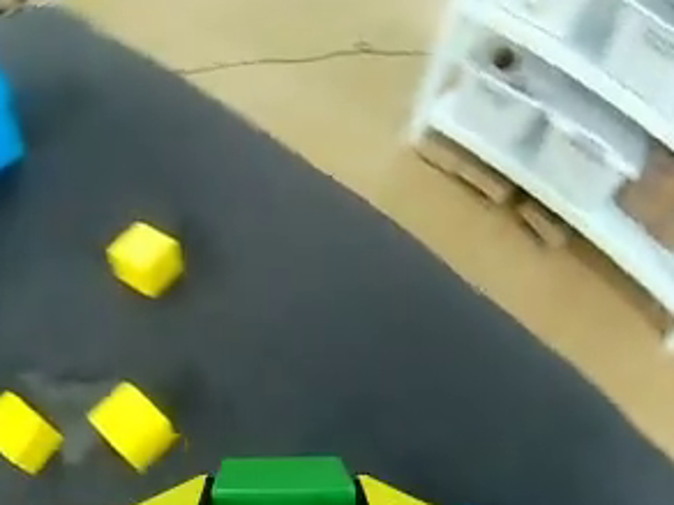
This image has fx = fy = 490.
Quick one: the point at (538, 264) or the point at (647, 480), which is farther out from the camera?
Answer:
The point at (538, 264).
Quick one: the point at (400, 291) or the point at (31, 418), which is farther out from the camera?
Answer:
The point at (400, 291).
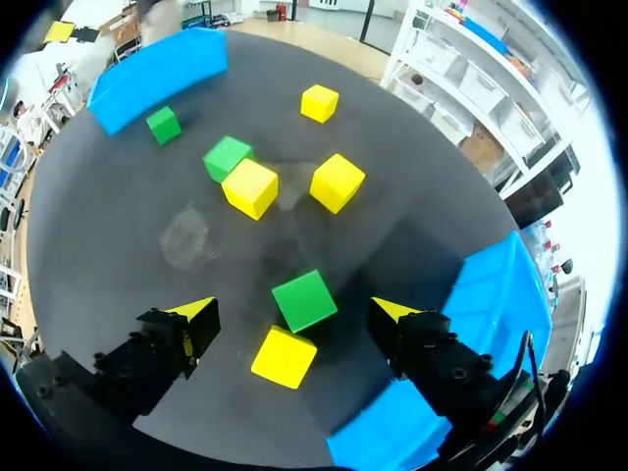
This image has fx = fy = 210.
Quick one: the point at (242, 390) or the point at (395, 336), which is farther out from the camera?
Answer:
The point at (242, 390).
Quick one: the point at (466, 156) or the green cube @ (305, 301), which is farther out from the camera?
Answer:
The point at (466, 156).
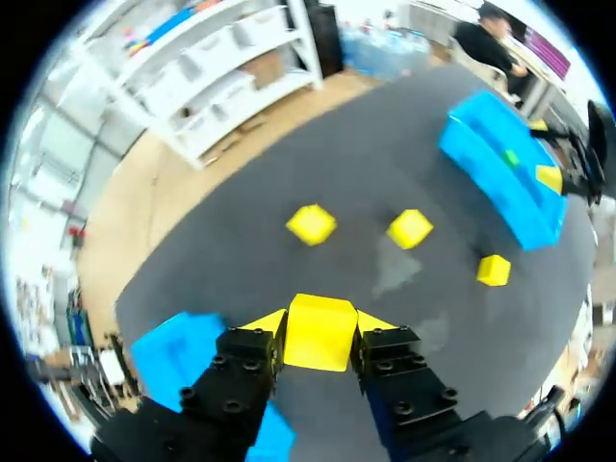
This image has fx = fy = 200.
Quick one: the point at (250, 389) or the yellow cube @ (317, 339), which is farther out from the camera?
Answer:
The yellow cube @ (317, 339).
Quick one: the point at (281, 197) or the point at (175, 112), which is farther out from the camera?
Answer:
The point at (175, 112).
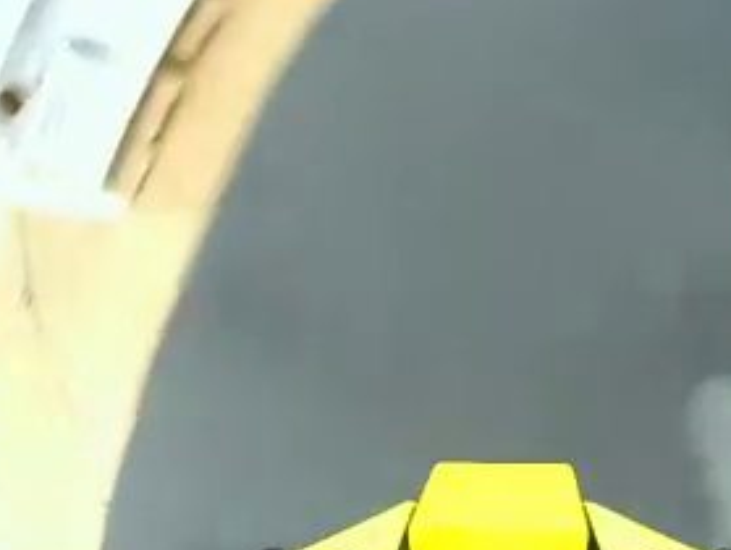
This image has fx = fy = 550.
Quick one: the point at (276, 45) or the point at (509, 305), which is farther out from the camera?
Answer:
The point at (276, 45).
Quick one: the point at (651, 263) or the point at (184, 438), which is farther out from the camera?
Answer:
The point at (184, 438).
